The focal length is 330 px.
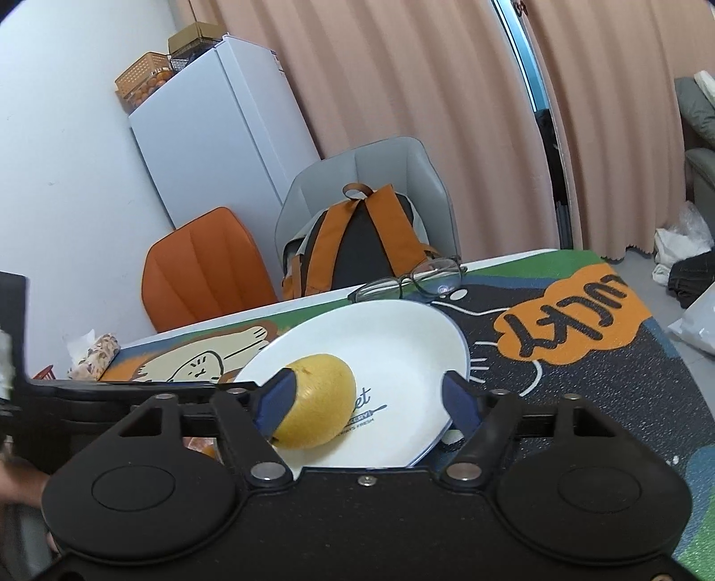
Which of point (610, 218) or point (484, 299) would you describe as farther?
point (610, 218)

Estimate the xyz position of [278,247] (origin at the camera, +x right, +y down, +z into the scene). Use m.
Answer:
(-0.233, -0.127, 0.847)

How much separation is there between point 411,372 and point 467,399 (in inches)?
6.22

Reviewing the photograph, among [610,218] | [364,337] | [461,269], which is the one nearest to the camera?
[364,337]

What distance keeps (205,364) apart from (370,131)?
122.2cm

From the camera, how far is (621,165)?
1109 mm

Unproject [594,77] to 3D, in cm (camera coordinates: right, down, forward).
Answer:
(97.0, -93.3, 93.8)

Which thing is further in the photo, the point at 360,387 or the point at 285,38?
the point at 285,38

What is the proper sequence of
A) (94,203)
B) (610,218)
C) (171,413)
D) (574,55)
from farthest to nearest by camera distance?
(610,218)
(574,55)
(94,203)
(171,413)

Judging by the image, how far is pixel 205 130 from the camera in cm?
93.8

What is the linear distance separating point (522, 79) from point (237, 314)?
1391mm

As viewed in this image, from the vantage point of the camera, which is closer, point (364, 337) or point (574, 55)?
point (364, 337)

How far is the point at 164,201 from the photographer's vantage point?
108.7cm

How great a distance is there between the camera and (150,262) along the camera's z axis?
1008 millimetres

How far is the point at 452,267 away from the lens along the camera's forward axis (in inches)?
14.89

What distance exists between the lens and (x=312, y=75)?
3.942ft

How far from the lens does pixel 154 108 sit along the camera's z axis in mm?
898

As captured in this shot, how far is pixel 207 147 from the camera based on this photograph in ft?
3.179

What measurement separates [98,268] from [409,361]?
1076 mm

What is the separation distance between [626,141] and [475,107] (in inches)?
29.32

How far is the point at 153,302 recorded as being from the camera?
3.215 ft

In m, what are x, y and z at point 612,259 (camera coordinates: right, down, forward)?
(1.251, -0.185, 1.356)

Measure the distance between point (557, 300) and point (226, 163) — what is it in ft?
3.511
